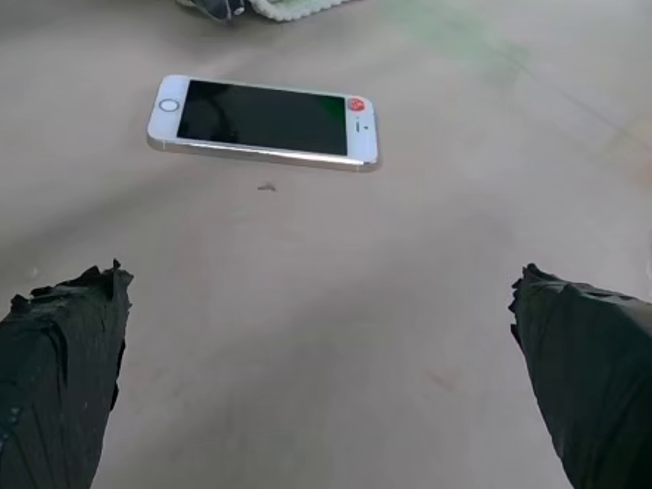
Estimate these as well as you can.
the surface at 502,198 → the surface at 111,402 length - 10 inches
spatial distance the surface at 337,395 to the surface at 91,74 - 9 inches
camera depth of the surface at 411,52 - 15 inches
true distance the surface at 411,52 to the surface at 562,140 - 4 inches
estimated depth of the surface at 502,198 - 12 inches
